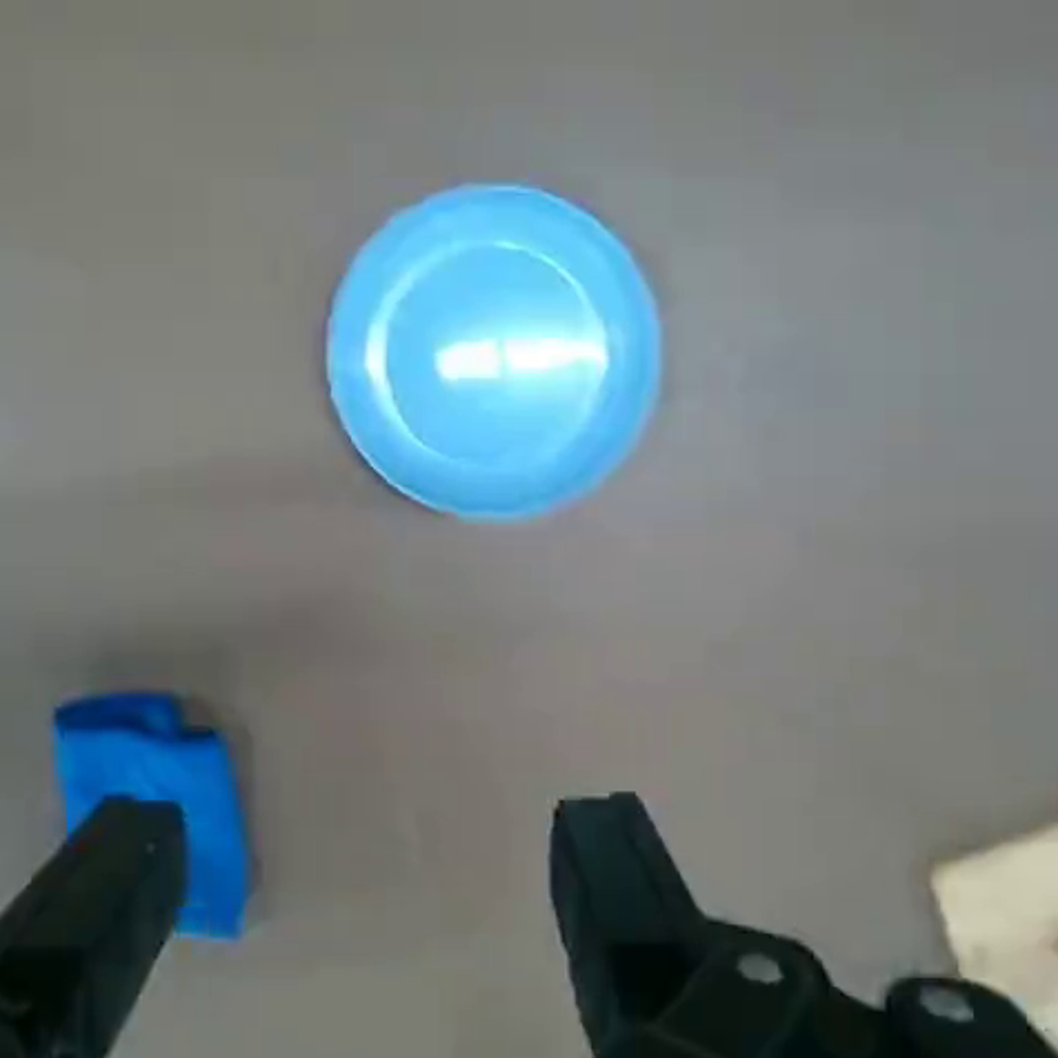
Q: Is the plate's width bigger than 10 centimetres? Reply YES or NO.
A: YES
